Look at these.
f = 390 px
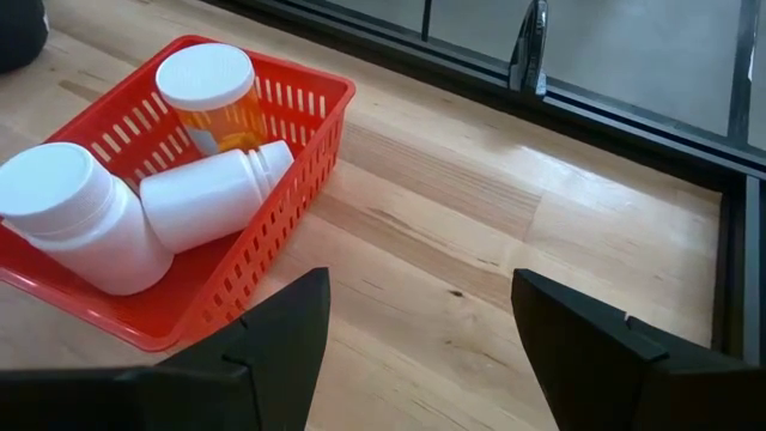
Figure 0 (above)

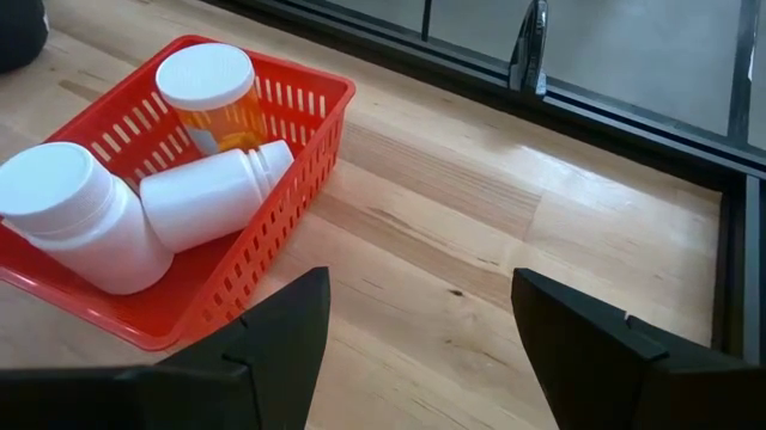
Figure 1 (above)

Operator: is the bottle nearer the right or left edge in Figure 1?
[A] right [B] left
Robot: B
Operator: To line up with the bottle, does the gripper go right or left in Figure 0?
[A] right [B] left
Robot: B
